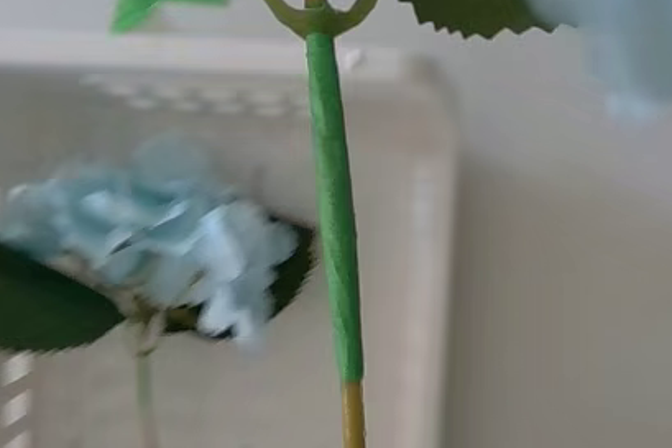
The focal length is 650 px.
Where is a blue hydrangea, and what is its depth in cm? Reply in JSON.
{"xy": [163, 228], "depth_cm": 31.6}
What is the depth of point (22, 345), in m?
0.300
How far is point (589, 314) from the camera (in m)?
0.429
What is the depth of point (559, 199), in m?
0.425
